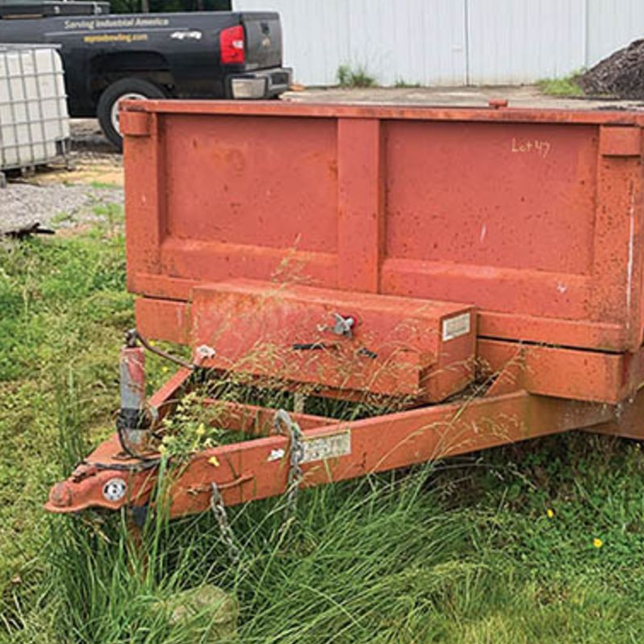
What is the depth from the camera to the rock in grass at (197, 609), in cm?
305.1
